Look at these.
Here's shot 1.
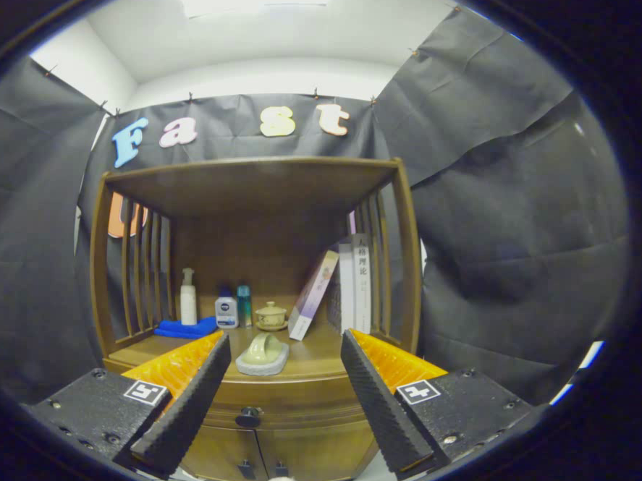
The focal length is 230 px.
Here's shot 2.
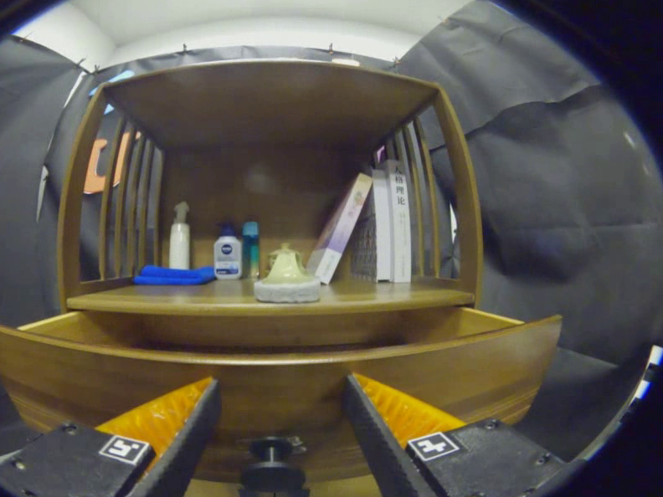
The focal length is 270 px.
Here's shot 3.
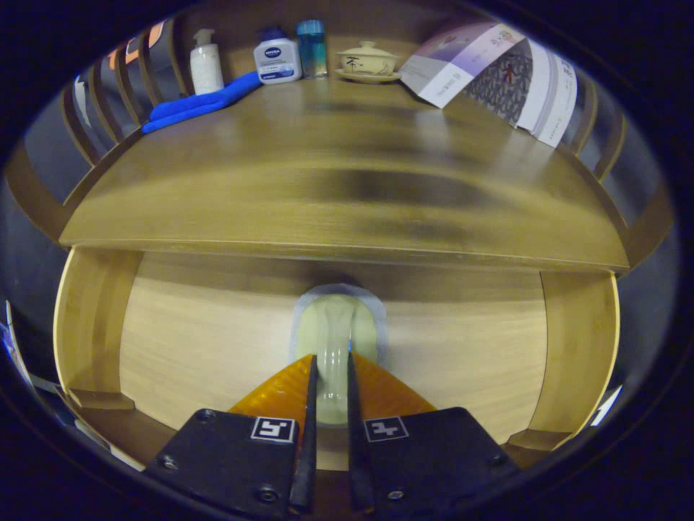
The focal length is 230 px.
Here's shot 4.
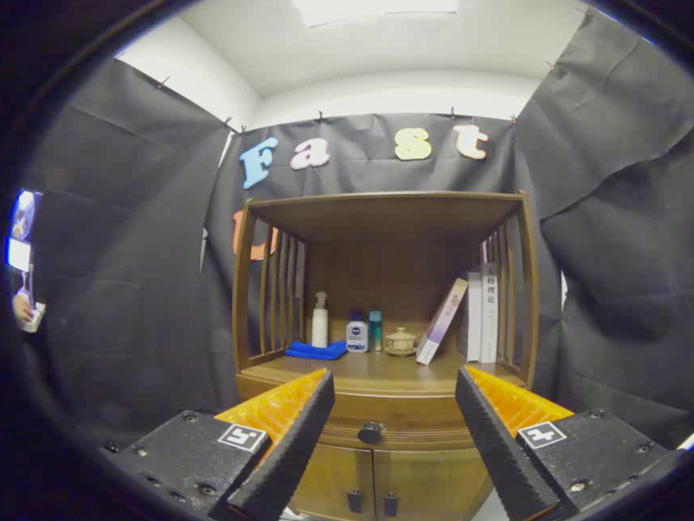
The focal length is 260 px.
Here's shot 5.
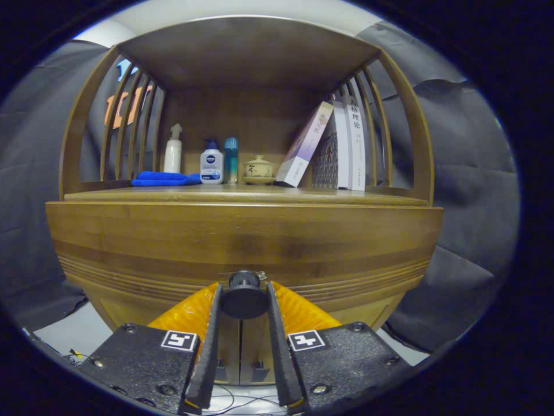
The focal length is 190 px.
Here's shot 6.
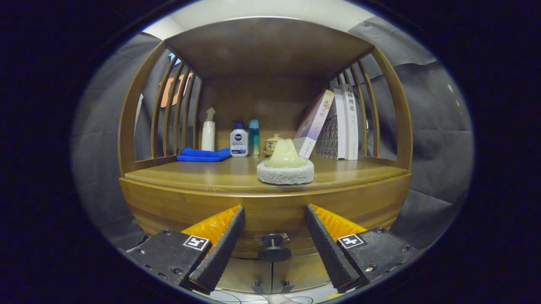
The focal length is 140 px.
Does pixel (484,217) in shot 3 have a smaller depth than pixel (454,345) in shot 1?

yes

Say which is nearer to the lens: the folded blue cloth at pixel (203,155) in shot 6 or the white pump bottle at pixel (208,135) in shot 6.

the folded blue cloth

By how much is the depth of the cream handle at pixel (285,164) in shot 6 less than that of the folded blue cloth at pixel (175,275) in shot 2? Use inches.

9.9 inches

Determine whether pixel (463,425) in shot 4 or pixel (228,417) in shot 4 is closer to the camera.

pixel (228,417) in shot 4

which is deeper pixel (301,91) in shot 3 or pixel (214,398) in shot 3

pixel (301,91) in shot 3

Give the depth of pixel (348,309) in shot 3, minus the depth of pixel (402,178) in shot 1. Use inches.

-8.7 inches

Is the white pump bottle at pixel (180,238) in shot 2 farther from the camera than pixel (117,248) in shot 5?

yes

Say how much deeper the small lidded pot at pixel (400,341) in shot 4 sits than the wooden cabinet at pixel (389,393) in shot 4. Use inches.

10.0 inches

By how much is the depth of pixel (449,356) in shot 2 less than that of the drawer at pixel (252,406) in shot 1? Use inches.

4.1 inches

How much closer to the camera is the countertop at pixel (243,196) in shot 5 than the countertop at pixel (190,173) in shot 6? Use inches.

1.5 inches

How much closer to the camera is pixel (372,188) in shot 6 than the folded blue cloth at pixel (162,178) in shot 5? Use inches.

7.3 inches

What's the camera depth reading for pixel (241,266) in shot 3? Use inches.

7.5 inches

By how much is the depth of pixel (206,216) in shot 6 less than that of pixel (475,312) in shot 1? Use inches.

21.4 inches

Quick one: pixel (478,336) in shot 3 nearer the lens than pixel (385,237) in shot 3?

no

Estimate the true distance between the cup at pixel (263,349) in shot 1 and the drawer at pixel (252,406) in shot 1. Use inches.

4.6 inches

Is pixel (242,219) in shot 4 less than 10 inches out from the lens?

no

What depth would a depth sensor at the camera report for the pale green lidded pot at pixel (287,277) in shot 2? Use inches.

11.2 inches

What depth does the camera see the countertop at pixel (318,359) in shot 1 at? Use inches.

14.2 inches

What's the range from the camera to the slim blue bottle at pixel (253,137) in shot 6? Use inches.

17.4 inches

